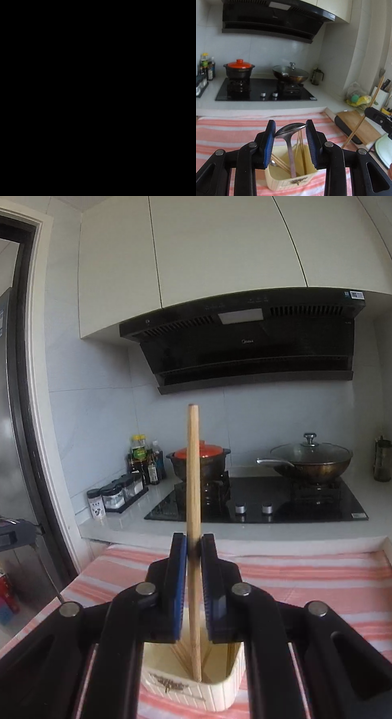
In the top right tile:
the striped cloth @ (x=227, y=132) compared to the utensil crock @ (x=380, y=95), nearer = The striped cloth.
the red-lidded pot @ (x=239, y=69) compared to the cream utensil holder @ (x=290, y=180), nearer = The cream utensil holder.
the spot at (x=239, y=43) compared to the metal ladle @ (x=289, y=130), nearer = The metal ladle @ (x=289, y=130).
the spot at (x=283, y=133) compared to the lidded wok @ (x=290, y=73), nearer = The spot at (x=283, y=133).
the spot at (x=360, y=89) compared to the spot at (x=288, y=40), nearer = The spot at (x=360, y=89).
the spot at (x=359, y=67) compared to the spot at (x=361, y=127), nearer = The spot at (x=361, y=127).
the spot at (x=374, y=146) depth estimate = 48.3 cm.
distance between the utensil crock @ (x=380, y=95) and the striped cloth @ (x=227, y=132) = 114.2 cm.
